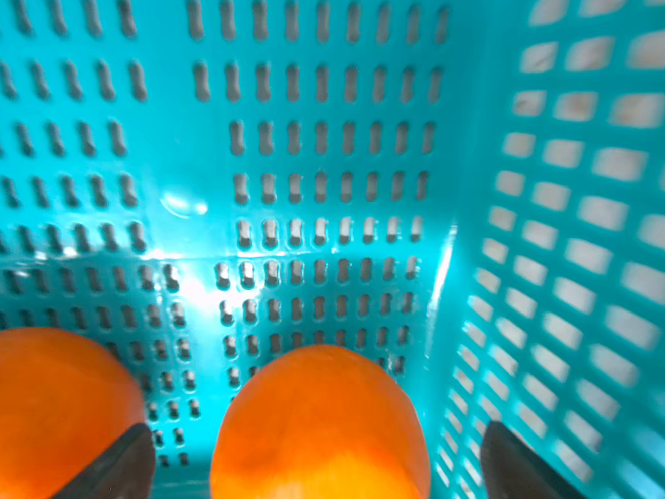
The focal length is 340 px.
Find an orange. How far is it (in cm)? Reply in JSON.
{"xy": [320, 467], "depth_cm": 9.6}
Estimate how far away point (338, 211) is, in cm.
12.2
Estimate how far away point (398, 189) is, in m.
0.12
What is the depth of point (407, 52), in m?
0.10
